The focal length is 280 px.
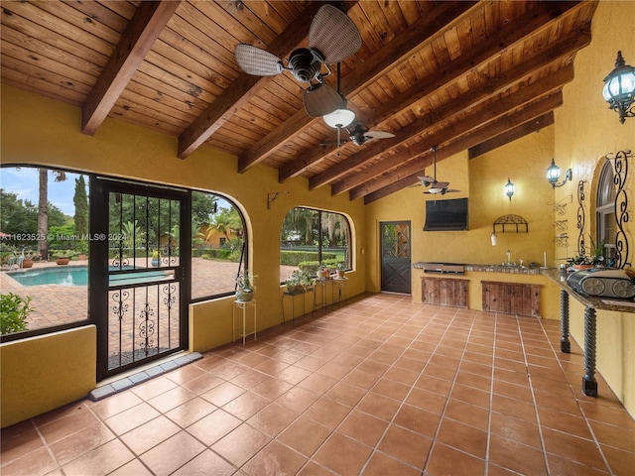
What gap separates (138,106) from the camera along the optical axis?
9.20 ft

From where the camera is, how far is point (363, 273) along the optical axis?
7.82 metres

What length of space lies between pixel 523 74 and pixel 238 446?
5036mm

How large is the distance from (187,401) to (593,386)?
385 cm

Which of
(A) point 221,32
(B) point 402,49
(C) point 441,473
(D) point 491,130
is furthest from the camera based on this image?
(D) point 491,130

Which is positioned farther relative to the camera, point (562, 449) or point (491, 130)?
point (491, 130)

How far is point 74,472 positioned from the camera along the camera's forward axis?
1801mm

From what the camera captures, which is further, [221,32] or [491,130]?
[491,130]

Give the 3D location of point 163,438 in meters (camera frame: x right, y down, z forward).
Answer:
(-1.18, 1.53, 2.10)

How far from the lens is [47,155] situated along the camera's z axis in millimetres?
2471

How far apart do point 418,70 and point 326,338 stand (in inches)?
149

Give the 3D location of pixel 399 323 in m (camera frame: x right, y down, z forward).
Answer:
(1.46, 1.53, 4.91)

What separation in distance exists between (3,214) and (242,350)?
2808 millimetres

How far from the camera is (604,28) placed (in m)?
2.81

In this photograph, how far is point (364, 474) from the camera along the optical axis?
179cm

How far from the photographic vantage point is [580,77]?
3.65 m

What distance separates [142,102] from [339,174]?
11.0 ft

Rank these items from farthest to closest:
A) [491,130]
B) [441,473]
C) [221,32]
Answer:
[491,130], [221,32], [441,473]

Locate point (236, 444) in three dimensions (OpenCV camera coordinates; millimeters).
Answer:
(-601, 1536, 2045)

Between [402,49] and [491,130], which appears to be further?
[491,130]

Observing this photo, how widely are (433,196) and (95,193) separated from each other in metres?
6.21

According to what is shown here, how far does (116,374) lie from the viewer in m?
3.02

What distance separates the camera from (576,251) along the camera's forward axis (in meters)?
3.93
